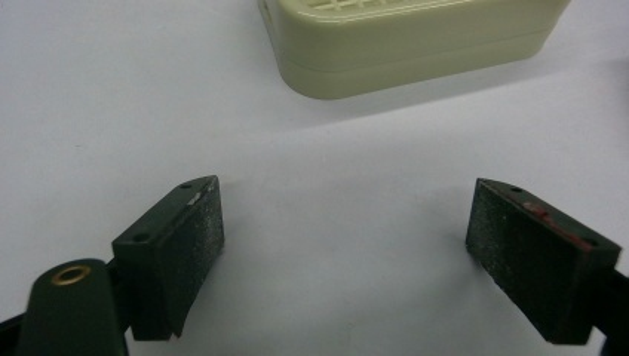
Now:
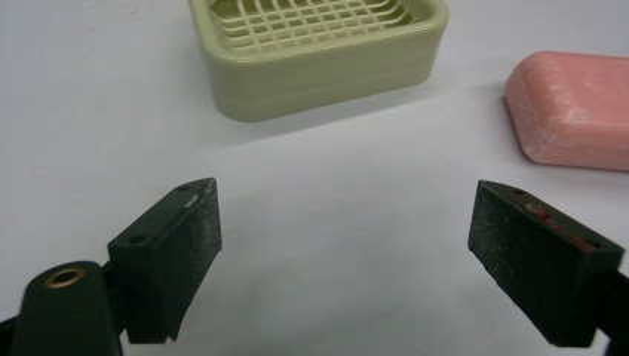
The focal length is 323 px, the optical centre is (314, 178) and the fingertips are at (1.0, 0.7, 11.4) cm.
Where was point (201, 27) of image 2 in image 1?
out of view
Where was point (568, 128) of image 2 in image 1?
out of view
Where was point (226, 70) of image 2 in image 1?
[302, 31]
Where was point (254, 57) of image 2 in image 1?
[334, 16]
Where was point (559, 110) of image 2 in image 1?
out of view
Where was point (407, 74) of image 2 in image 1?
[517, 46]
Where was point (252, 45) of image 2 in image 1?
[330, 4]
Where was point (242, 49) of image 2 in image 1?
[318, 8]
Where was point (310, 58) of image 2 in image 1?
[402, 21]
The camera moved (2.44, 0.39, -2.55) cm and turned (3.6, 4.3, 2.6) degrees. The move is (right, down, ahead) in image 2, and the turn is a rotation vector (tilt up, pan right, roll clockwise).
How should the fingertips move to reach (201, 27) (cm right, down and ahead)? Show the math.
Same point in image 1: out of view, so can't triangulate
Depth by eye ≈ 14.2 cm
Right of the camera = (x − centre x) × depth ÷ focal length = (201 − 314) × 14.2 ÷ 323 = -5.0 cm
Down from the camera = (y − centre y) × depth ÷ focal length = (27 − 178) × 14.2 ÷ 323 = -6.6 cm
Offset = (right, down, depth) − fingertips = (-5.0, -6.6, 14.2) − (1.0, 0.7, 11.4) = (-6.0, -7.3, 2.8) cm
Would closing now pinch that exact spot? no
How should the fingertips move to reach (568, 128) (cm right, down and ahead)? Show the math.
Same point in image 1: out of view, so can't triangulate
Depth by eye ≈ 12.9 cm
Right of the camera ≈ 10.3 cm
Down from the camera ≈ -2.0 cm
Offset = (right, down, depth) − fingertips = (10.3, -2.0, 12.9) − (1.0, 0.7, 11.4) = (9.3, -2.7, 1.5) cm
Would closing now pinch that exact spot? no
